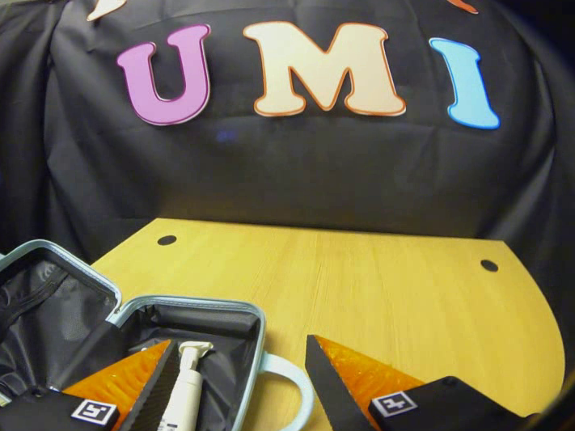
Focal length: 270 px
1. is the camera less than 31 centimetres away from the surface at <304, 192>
no
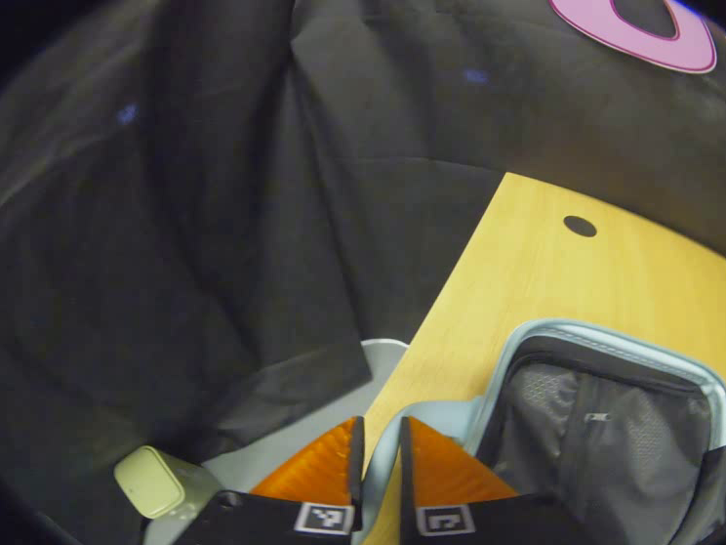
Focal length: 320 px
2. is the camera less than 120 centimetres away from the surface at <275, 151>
yes
